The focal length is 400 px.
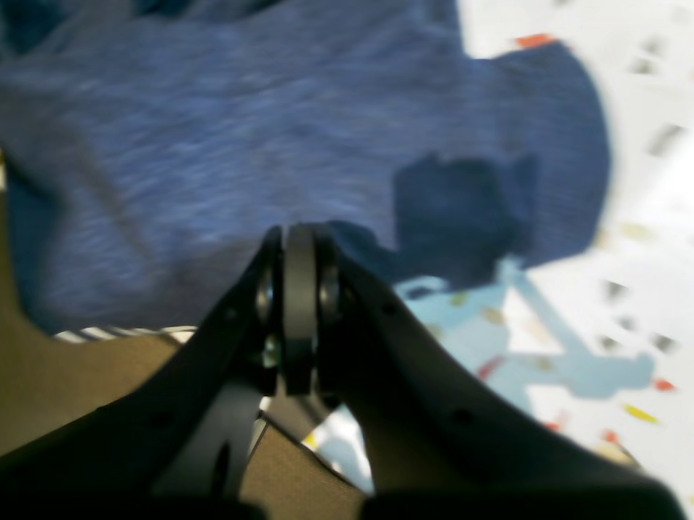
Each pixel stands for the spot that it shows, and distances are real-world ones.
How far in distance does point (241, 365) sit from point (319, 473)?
0.425ft

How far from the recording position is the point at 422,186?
0.172 m

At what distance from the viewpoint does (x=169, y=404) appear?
0.190 ft

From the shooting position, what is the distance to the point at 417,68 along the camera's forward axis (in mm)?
176

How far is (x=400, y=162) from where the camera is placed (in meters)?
0.174

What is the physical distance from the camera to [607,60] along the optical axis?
173 mm

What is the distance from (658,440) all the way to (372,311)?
155 mm

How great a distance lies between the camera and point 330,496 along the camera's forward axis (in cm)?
17.6

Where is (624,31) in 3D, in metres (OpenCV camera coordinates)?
(0.113, -0.093, 0.173)

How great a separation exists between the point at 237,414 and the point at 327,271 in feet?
0.121

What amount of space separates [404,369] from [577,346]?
133 mm

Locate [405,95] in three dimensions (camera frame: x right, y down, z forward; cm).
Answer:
(2.5, -7.2, 17.7)

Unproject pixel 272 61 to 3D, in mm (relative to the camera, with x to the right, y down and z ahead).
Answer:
(-33, -88, 173)

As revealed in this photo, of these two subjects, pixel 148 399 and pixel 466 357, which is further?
pixel 466 357

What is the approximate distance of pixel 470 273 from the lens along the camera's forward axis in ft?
0.565

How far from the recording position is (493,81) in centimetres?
17.5

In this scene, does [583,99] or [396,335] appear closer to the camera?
[396,335]

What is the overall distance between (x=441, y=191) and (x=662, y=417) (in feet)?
0.402

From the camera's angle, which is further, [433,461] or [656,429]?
[656,429]

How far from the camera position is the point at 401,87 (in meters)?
0.177

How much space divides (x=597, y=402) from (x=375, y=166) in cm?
13.1
